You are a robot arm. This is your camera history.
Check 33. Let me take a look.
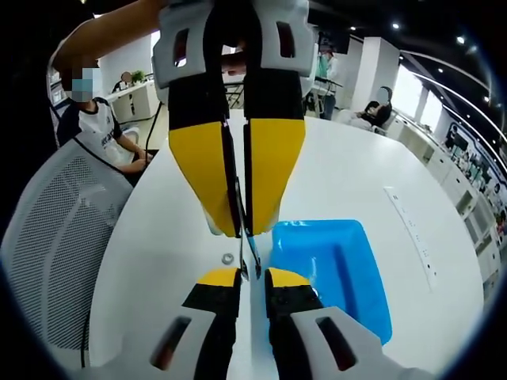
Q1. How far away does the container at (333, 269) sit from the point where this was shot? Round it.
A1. 19 centimeters.

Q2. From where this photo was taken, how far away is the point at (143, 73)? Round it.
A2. 221 centimeters.

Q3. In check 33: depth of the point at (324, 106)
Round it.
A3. 215 centimeters.

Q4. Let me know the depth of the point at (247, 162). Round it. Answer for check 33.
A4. 6 centimeters.

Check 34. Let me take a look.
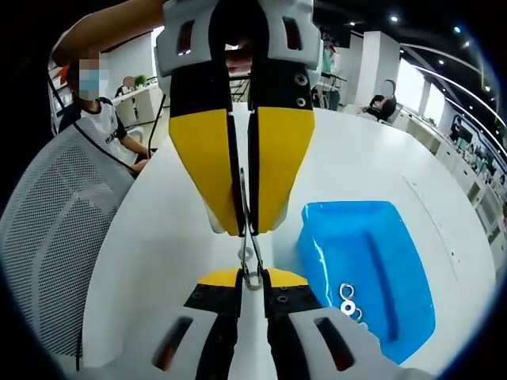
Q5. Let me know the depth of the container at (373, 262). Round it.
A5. 15 centimeters.

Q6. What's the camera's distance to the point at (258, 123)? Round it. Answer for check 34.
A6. 5 centimeters.

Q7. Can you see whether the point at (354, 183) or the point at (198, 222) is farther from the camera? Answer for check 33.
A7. The point at (354, 183).

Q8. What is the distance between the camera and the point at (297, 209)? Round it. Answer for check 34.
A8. 21 centimeters.

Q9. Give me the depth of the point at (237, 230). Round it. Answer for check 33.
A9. 7 centimeters.

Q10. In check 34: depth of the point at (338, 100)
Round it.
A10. 205 centimeters.

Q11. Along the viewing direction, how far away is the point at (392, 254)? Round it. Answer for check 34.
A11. 13 centimeters.

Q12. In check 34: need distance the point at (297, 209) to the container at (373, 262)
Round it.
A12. 12 centimeters.

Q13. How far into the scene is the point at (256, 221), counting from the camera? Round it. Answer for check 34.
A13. 6 centimeters.

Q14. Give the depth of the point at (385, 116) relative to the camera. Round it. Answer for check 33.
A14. 146 centimeters.

